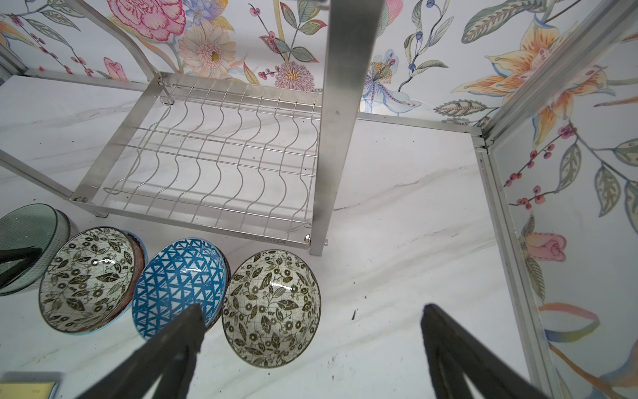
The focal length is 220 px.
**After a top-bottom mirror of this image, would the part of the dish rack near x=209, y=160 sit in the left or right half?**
Left

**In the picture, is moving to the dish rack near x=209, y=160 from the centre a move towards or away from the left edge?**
Towards

